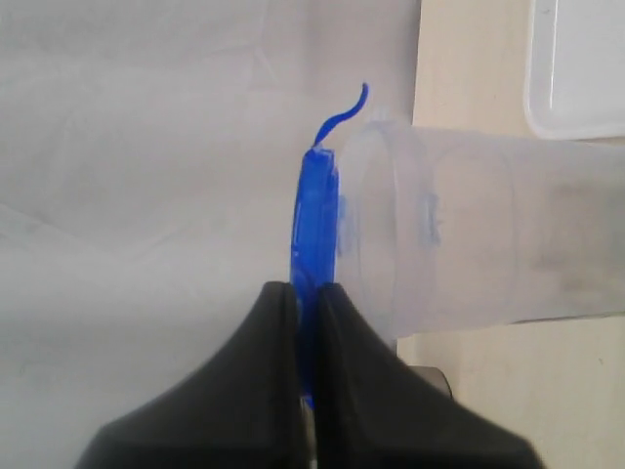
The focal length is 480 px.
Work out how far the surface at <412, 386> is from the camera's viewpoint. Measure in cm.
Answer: Roughly 7.4 cm from the viewpoint.
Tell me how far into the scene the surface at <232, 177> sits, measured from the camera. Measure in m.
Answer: It's roughly 0.529 m from the lens.
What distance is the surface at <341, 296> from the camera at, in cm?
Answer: It's about 11.3 cm away.
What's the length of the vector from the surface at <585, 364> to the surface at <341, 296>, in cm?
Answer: About 25.3 cm.
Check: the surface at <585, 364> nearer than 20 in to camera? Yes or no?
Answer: Yes.
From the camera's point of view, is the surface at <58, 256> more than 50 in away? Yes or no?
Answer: No.
